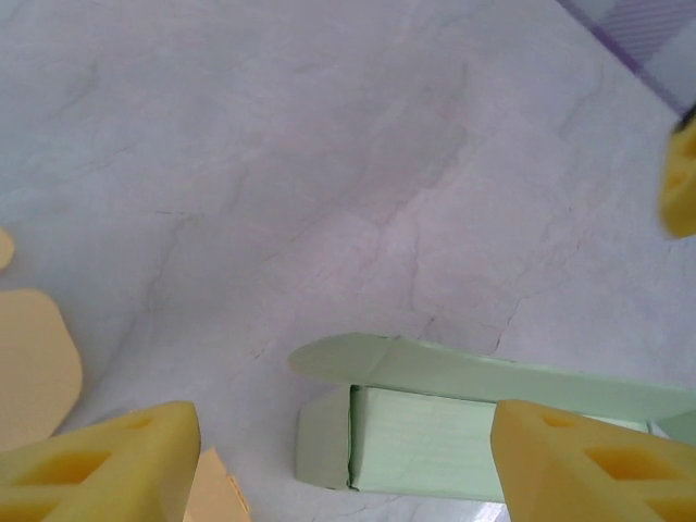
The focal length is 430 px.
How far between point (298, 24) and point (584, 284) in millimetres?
353

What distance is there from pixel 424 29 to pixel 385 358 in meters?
0.426

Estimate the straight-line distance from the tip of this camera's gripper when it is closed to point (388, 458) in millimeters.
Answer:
78

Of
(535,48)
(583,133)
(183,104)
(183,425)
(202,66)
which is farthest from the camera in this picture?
(535,48)

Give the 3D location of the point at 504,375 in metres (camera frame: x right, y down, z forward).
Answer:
(0.059, 0.042, 0.156)

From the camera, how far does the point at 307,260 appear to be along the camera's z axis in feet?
0.987

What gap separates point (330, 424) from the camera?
0.189m

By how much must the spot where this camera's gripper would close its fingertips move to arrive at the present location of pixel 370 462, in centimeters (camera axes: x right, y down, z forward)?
(1.0, 3.9, 6.4)

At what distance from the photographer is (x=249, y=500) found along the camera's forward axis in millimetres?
230

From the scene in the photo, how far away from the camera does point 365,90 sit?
1.281ft

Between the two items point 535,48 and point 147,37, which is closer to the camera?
point 147,37

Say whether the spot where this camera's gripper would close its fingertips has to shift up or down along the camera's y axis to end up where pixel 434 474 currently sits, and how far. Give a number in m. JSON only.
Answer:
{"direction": "down", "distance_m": 0.046}

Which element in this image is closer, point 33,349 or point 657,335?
point 33,349

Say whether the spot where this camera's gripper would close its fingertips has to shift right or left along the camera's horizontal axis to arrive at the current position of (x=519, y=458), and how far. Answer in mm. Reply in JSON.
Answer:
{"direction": "right", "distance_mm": 33}

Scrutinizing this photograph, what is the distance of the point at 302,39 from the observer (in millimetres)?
397

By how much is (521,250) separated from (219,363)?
0.259m

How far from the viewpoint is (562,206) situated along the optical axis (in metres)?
0.400

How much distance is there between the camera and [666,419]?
19.5cm

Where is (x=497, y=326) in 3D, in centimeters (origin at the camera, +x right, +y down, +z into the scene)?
(11.8, 4.9, 32.2)

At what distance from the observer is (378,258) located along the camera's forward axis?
318 millimetres

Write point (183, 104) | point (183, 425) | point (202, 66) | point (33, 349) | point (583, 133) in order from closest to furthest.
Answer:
point (183, 425) → point (33, 349) → point (183, 104) → point (202, 66) → point (583, 133)

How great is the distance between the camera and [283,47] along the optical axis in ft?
1.263

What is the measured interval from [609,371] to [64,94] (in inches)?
18.11

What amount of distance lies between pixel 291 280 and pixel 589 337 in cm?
24.5

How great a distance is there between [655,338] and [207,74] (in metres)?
0.437

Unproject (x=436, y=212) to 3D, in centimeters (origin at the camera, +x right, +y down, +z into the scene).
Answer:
(7.8, -4.1, 35.3)

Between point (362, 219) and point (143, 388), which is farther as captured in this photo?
point (362, 219)
